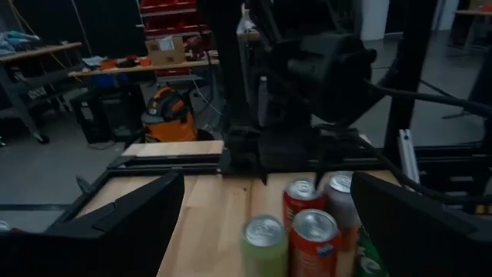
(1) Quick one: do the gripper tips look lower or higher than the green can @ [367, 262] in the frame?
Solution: higher
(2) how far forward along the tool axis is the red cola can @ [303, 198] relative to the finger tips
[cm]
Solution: 21.4cm
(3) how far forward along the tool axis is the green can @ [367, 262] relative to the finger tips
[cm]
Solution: 13.6cm
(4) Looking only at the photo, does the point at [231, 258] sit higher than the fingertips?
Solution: no
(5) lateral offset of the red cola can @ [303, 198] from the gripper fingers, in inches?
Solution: right 2.7in
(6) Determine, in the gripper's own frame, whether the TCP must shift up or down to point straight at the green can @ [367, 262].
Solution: down
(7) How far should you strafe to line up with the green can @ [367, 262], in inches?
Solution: right 5.3in
